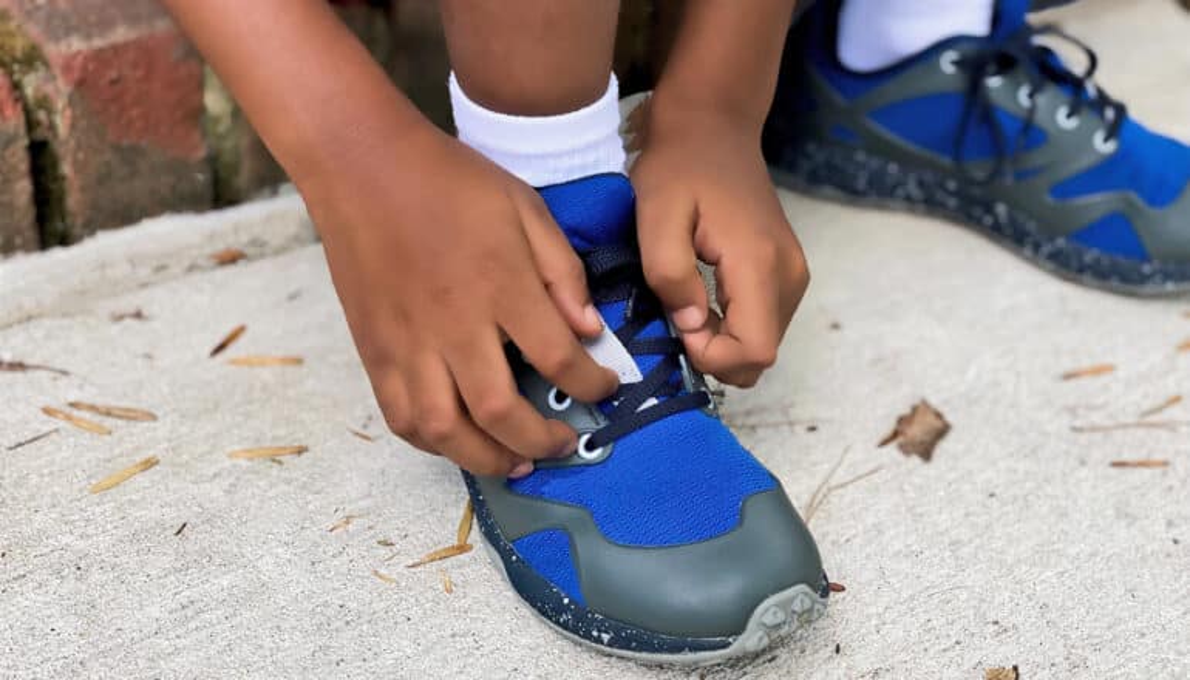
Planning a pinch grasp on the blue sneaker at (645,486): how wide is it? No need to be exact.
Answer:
about 8 cm
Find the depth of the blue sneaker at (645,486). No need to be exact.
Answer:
about 57 cm
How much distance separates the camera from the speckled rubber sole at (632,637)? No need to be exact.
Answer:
about 56 cm
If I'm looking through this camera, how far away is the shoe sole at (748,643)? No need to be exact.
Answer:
about 55 cm
